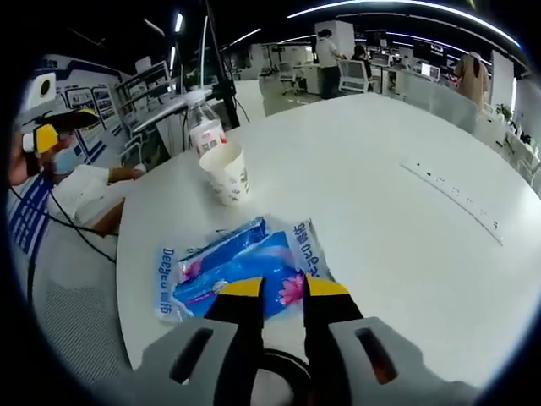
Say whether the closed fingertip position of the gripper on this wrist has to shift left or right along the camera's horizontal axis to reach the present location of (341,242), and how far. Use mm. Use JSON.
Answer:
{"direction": "right", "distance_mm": 67}

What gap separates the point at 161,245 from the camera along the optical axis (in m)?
0.238

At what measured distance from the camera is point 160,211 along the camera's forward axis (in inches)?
11.77

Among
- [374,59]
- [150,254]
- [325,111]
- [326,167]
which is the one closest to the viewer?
[150,254]

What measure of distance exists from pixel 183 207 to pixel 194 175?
0.102m

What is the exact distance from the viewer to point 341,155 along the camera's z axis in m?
0.344

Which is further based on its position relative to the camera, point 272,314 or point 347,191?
point 347,191

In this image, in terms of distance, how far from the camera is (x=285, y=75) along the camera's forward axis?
3994 mm

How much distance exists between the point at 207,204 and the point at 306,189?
170 millimetres

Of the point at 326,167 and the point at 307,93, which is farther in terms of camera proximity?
the point at 307,93

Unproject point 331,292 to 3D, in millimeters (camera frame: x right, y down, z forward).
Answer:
(29, 51, 84)

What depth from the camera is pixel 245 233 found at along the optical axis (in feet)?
0.659

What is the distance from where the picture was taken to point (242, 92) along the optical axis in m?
1.702

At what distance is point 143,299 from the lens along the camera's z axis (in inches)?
6.68

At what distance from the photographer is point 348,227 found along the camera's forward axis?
0.221 meters

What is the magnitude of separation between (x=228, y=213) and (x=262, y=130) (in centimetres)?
31.1

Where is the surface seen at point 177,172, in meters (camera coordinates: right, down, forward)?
(-0.252, -0.063, 0.396)

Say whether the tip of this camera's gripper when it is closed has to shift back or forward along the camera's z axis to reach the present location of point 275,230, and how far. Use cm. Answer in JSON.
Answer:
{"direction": "forward", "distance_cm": 5.8}

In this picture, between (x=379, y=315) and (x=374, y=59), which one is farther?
(x=374, y=59)

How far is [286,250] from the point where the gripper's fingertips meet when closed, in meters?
0.042

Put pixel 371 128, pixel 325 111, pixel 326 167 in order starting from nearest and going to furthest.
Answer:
pixel 326 167, pixel 371 128, pixel 325 111

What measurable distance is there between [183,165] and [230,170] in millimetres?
275

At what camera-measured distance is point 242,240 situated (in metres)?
0.190

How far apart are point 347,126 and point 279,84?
15.931 ft

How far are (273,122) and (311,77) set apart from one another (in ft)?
13.195

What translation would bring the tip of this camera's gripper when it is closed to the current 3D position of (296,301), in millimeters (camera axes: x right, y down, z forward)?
(6, 46, 26)

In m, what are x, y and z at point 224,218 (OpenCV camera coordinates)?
(-0.082, 0.031, 0.263)
